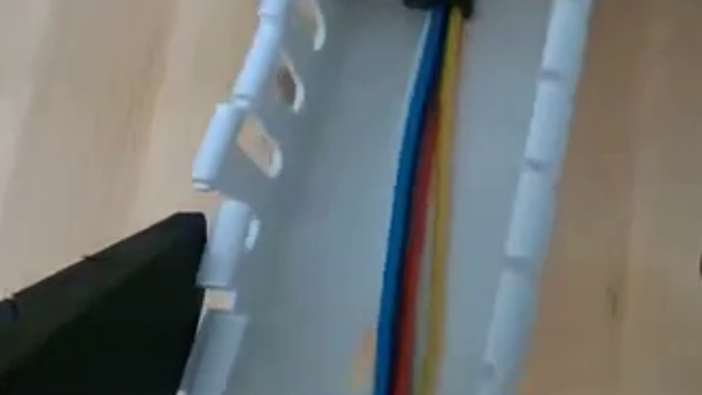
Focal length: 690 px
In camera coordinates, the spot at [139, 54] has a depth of 20.7 centimetres.
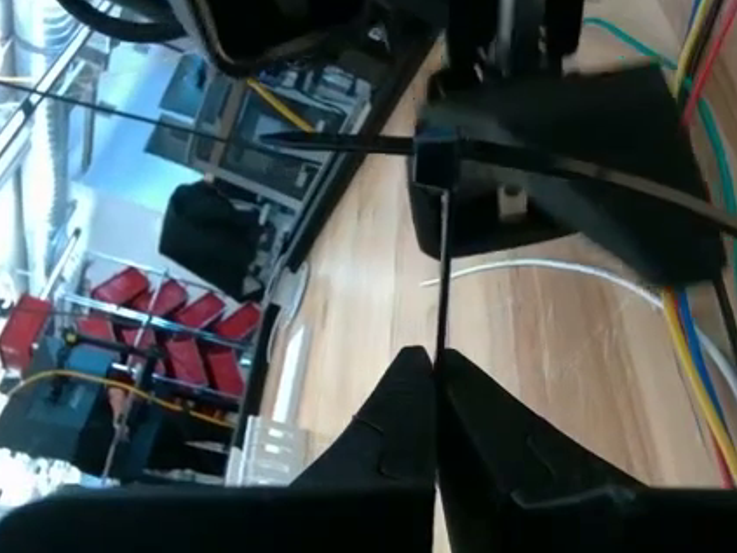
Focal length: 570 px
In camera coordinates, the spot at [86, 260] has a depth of 344.8 centimetres.
